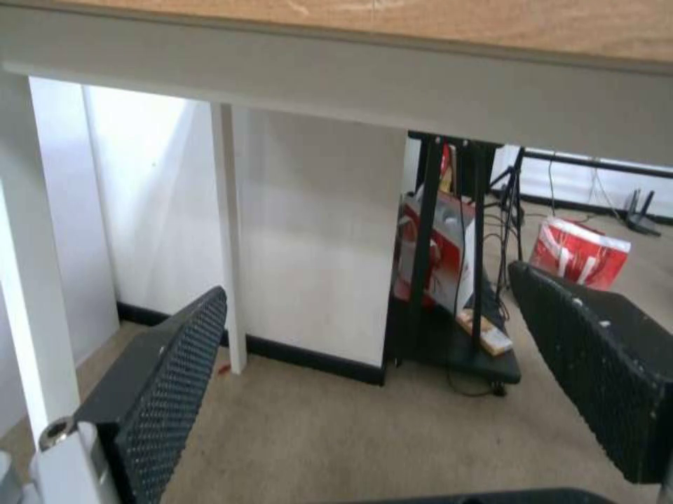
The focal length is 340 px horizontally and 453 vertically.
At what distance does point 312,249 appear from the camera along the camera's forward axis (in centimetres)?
94.4

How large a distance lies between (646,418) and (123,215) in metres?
1.191

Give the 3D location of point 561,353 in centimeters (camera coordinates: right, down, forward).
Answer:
(6.0, 1.9, 9.3)

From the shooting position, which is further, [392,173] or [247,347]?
[247,347]

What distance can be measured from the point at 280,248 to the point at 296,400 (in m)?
0.323

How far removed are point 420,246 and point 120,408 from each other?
0.983m

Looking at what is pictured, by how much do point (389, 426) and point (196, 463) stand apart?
1.598 feet

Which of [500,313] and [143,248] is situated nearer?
[143,248]

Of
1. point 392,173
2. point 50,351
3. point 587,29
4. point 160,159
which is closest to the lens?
point 587,29

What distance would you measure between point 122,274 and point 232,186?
0.527 m

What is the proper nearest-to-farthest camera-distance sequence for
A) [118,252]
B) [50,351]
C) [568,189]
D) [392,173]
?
[50,351] → [392,173] → [118,252] → [568,189]

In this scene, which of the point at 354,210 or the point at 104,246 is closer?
the point at 354,210

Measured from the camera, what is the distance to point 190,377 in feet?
0.295

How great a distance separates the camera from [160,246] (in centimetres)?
102.7

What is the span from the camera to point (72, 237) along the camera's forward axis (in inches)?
35.85

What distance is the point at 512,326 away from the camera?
1.352 m

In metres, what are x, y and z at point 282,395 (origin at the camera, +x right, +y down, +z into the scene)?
(-0.164, 0.285, 0.971)

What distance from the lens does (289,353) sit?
105.9 cm

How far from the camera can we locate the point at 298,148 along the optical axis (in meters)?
0.862

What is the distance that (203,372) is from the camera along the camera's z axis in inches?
3.87

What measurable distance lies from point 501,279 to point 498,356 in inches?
19.07

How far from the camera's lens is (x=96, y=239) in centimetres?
98.9

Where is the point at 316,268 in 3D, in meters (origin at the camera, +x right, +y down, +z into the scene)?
(-0.065, 0.016, 0.959)
